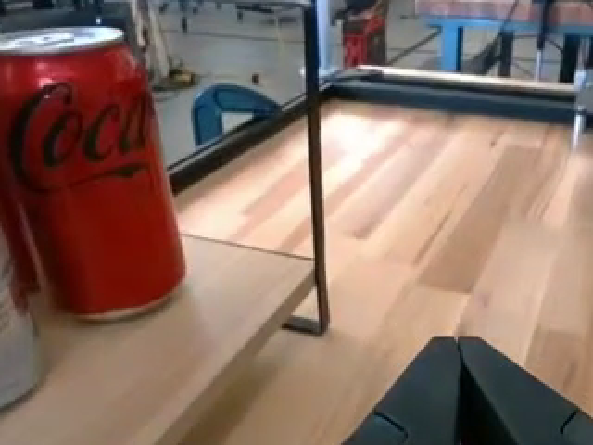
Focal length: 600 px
How far away does the point at 86,52 sit from the point where this was shot? Report lengths in cm. Number only.
=> 25.5
How far away does the point at 245,345 sit from the point where this was shot? Report lengths in cm. Number only.
=> 27.9
How far away does the point at 336,115 sit from the point where this was shot? Report lengths in cm. Number only.
=> 72.8
How far away does the point at 417,284 sit from the point where this was shot? Report lengths in cm. Number only.
=> 38.8
How far away does the point at 284,262 sit from the point where this was shot? Report lengths in cm. Number only.
=> 33.9
How far away does the point at 252,319 sit from the point where this was shot? Report lengths in cm. Number only.
=> 29.4
What is the true 3D distance from the point at 456,271 to the point at 86,52? Report lengths in cm. Number only.
=> 25.7
Estimate how far from the lens the point at 456,271 is. Report lengths in cm. Number only.
=> 39.8
